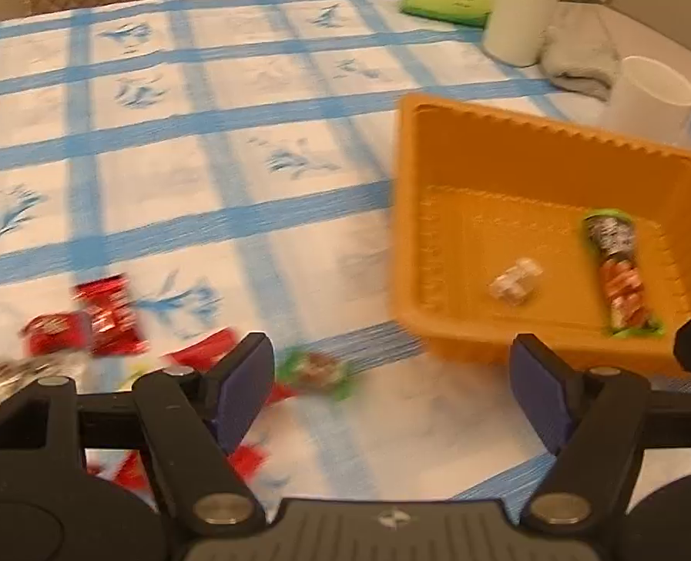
distance from the long green-topped snack packet at (618, 272) to the orange tray at (561, 172)? Reply in plain English. -> Straight-line distance, the long green-topped snack packet at (618, 272) to the orange tray at (561, 172): 4.0 inches.
From this vantage point, how far off is the spot at pixel (477, 403)? Reply in plain English. -> The spot at pixel (477, 403) has a depth from the camera of 13.1 inches.
Depth reading at the orange tray at (561, 172)? Reply in plain English. -> From the lens, the orange tray at (561, 172) is about 17.1 inches away.
Depth reading at the round table at (115, 147)? Reply in plain English. -> As far as I can tell, the round table at (115, 147) is 17.0 inches from the camera.
Work out how far the long green-topped snack packet at (618, 272) is from the camera's viewpoint. Reply in plain English. -> The long green-topped snack packet at (618, 272) is at a depth of 15.0 inches.
Please report the distance between the lens and the spot at pixel (351, 454). Reply in plain English. -> As far as I can tell, the spot at pixel (351, 454) is 12.0 inches from the camera.
Camera distance of the spot at pixel (293, 273)? Reply in plain English. -> The estimated depth of the spot at pixel (293, 273) from the camera is 14.9 inches.
